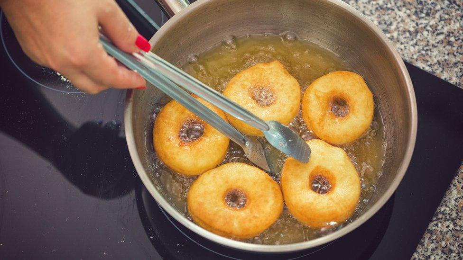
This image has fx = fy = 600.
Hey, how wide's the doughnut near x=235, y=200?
Roughly 8.8 cm.
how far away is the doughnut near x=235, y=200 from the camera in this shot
The doughnut near x=235, y=200 sits about 57.1 cm away.
